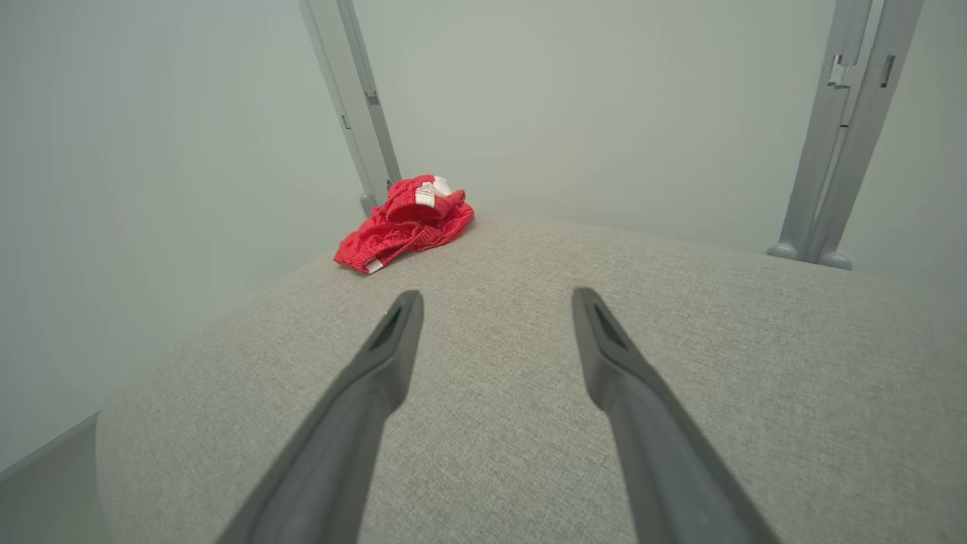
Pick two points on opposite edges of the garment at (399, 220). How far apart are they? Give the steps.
Actual size ≈ 17.3 cm
Edge pixels: (339, 245), (465, 195)
Apparent size = √((465 − 339)² + (245 − 195)²) = 136 px
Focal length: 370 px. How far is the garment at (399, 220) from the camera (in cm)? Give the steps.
Depth = focal length × actual size / apparent size = 370 × 17.3 / 136 = 47.1 cm
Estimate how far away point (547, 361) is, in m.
0.26
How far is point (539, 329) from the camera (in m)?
0.29
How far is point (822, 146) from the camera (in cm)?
48.8
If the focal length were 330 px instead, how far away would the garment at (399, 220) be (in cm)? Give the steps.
Depth = focal length × actual size / apparent size = 330 × 17.3 / 136 = 42.0 cm
